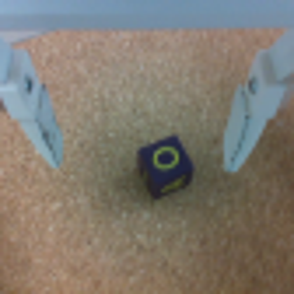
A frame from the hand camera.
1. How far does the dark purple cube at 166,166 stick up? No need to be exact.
4cm
